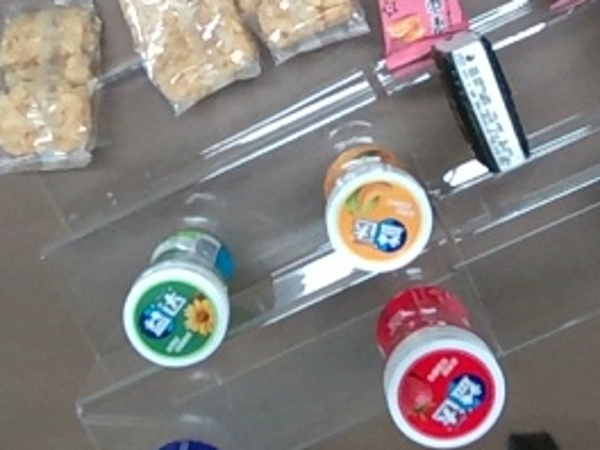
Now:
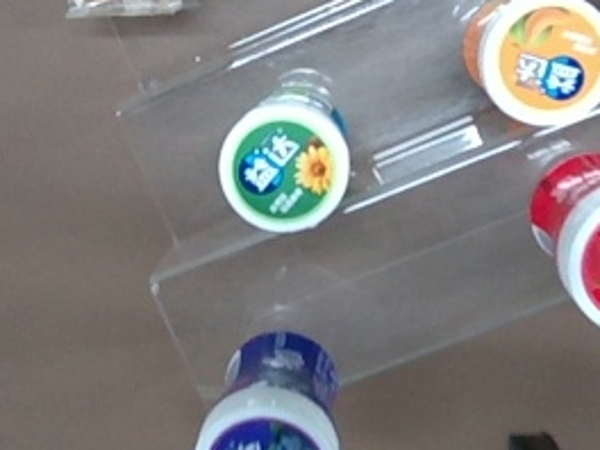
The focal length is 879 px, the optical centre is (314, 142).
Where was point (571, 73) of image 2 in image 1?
[396, 232]
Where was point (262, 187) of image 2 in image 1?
[159, 333]
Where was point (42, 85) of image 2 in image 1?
out of view
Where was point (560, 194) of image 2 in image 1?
[392, 327]
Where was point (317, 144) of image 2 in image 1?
[200, 297]
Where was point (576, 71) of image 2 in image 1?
[400, 230]
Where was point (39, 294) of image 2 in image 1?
out of view
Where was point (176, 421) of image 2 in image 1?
out of view
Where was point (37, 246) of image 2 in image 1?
out of view
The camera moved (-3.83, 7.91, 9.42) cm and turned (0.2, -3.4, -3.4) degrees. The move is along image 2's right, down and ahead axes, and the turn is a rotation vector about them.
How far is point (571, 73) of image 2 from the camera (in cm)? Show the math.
In image 1: (396, 232)
Lens distortion: small
Corrected for the turn = (396, 232) rotated by (-0.2, 3.4, 3.4) degrees = (443, 242)
Disparity in y = 242 - 73 = 169 px
Pixels from centre = 242 - 142 = 100 px
Depth = (focal length × move down - pixels from centre × move ahead) / disparity = (879 × 7.91 - 100 × 9.42) / 169 = (6952.89 - 942) / 169 = 6010.89 / 169 = 35.6 cm
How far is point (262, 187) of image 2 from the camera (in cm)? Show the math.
In image 1: (159, 333)
Lens distortion: small
Corrected for the turn = (159, 333) rotated by (-0.2, 3.4, 3.4) degrees = (201, 327)
Disparity in y = 327 - 187 = 140 px
Pixels from centre = 327 - 142 = 185 px
Depth = (focal length × move down - pixels from centre × move ahead) / disparity = (879 × 7.91 - 185 × 9.42) / 140 = (6952.89 - 1742.7) / 140 = 5210.19 / 140 = 37.2 cm
